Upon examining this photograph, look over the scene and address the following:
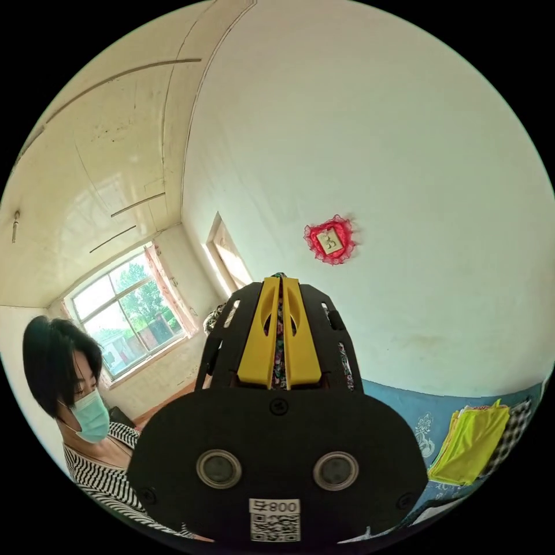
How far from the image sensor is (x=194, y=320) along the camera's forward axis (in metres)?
2.965

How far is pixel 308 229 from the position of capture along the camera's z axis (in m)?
0.801

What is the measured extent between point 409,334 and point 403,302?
18.0 cm

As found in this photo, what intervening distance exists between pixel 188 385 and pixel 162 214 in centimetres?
355.4

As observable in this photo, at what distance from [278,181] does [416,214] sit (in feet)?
2.235

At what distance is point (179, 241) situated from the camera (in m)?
3.078

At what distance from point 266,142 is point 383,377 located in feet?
5.176

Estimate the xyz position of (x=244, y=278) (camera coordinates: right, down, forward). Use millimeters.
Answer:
(-436, -53, 1988)

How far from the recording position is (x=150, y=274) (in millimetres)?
2852

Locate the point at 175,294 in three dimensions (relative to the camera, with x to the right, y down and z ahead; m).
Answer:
(-2.090, 0.240, 2.881)

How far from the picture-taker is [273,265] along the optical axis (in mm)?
1229

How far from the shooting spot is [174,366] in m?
2.704

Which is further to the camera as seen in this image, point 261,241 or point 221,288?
point 221,288

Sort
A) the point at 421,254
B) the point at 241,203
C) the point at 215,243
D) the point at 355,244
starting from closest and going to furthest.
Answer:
1. the point at 421,254
2. the point at 355,244
3. the point at 241,203
4. the point at 215,243

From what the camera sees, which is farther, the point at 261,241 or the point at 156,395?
the point at 156,395

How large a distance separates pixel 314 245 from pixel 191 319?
3.015 m

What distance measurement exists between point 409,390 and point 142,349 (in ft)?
14.004

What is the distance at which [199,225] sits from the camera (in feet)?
7.645

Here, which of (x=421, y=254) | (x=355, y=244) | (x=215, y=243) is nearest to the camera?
(x=421, y=254)

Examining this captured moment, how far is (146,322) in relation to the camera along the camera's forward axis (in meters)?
2.710

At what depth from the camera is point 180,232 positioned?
3.106 m

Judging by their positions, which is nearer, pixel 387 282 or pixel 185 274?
pixel 387 282

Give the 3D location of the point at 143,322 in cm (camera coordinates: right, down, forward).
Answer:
(-289.5, 84.1, 267.5)
